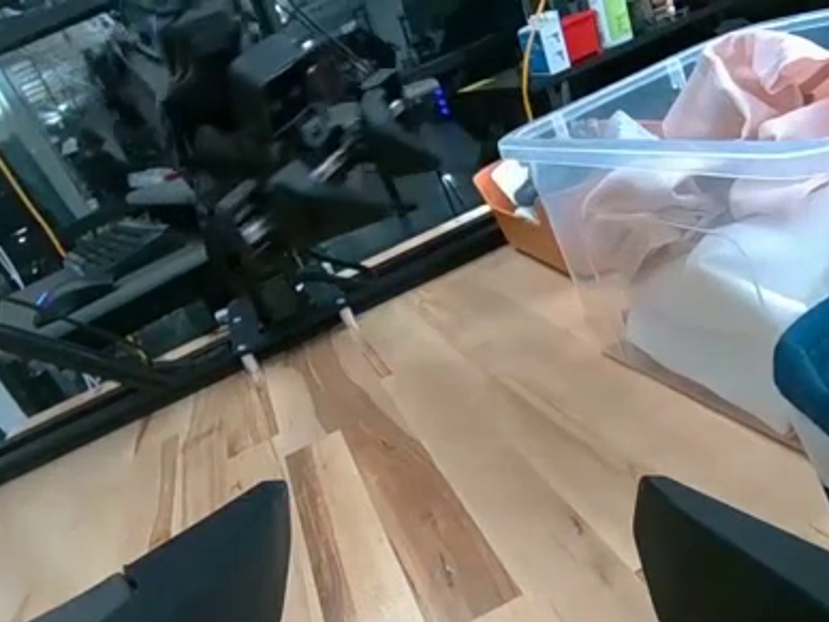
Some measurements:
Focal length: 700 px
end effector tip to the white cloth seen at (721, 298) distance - 24.6cm
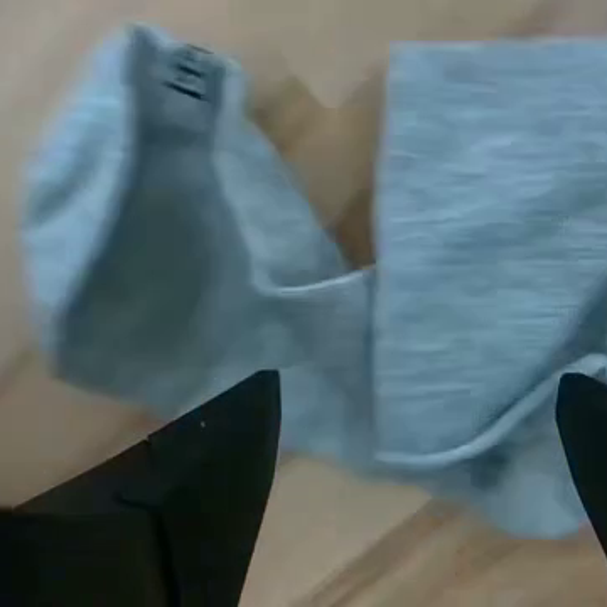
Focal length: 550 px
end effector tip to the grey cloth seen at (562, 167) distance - 5.5cm
